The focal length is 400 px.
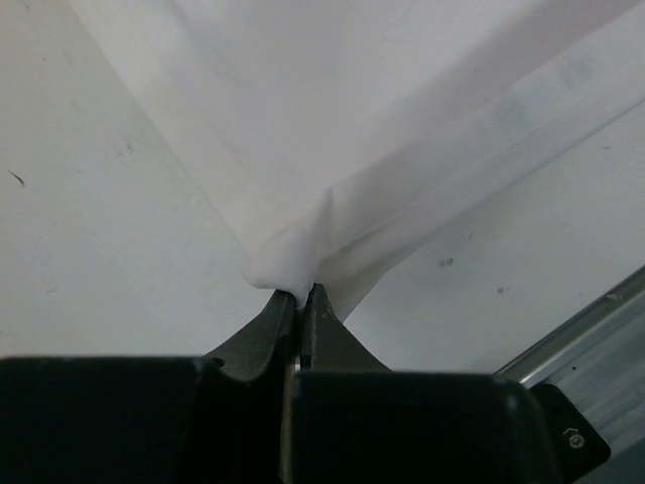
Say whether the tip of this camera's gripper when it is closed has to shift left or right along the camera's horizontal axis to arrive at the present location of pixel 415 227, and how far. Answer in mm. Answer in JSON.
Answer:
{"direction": "right", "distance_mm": 61}

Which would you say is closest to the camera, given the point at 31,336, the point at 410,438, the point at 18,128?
the point at 410,438

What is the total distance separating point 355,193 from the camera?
0.23 metres

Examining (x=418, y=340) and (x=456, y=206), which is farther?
(x=418, y=340)

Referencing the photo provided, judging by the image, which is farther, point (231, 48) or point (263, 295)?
point (263, 295)

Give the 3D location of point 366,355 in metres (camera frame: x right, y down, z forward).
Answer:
(0.010, 0.023, 0.083)

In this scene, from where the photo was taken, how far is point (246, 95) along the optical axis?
234mm

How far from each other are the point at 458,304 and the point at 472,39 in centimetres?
15.9

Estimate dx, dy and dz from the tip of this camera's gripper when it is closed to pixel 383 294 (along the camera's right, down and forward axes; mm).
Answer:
(47, 15, 109)

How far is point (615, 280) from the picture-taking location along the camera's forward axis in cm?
24.8

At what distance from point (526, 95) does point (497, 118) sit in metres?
0.02

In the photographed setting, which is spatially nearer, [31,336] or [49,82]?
[49,82]

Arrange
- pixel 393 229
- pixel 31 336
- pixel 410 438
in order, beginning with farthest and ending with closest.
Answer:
pixel 31 336 → pixel 393 229 → pixel 410 438

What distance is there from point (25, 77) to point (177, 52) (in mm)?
97

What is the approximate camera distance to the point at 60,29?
0.23 m

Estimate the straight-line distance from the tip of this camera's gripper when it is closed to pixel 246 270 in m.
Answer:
0.11

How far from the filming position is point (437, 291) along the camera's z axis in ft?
0.84

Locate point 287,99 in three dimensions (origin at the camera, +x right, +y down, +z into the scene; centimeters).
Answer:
(-2.0, -8.6, 23.3)

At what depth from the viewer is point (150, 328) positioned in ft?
0.90

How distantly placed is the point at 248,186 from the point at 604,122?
0.697 ft

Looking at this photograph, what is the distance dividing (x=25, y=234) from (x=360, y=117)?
234 mm

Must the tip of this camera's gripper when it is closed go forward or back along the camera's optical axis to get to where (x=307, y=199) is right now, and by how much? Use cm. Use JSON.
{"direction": "forward", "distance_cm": 9.5}

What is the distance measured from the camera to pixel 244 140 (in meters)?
0.24

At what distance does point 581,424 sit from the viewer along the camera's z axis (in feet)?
0.86

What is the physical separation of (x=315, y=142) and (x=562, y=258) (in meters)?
0.17

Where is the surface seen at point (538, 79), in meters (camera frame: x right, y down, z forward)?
(0.121, -0.092, 0.218)

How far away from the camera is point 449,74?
226 mm
